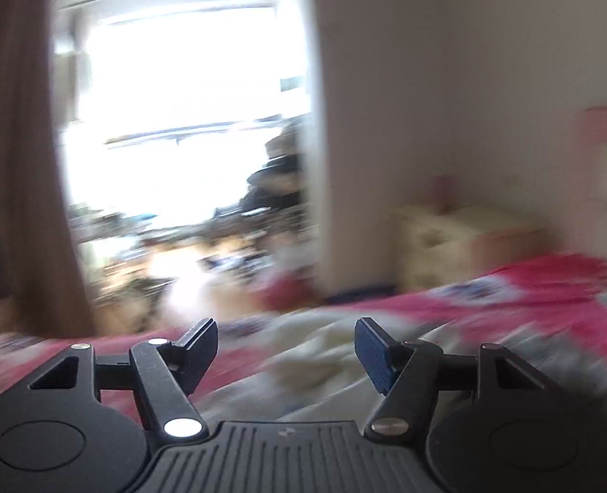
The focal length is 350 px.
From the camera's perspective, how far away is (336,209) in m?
1.62

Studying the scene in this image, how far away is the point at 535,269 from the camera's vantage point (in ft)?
2.83

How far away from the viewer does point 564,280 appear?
0.74 meters

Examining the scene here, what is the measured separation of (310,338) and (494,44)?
1462 millimetres

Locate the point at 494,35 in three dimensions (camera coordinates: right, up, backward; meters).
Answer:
(0.844, 0.907, -1.164)

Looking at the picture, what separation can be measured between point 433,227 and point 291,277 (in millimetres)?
812

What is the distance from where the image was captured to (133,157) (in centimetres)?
283.2

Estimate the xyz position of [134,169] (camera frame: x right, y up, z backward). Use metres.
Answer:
(-1.518, 0.690, -2.858)

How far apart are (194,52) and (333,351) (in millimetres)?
3157

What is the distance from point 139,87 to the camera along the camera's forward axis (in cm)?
272.9

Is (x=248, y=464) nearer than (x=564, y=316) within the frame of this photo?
Yes

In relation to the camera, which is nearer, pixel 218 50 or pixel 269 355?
pixel 269 355

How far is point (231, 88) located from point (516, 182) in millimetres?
2569

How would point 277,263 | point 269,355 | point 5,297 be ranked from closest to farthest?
point 269,355, point 5,297, point 277,263

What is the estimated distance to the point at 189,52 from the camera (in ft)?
9.04

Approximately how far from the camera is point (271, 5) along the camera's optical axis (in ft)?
9.10

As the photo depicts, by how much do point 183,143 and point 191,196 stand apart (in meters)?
0.49

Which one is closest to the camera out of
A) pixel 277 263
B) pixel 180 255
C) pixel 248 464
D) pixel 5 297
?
pixel 248 464

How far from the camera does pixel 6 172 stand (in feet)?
3.78

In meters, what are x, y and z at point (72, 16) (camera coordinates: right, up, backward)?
(-1.842, 1.845, -1.924)

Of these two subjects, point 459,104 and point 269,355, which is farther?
point 459,104

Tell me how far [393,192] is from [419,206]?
15.0cm

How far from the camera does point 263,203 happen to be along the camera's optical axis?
79.78 inches
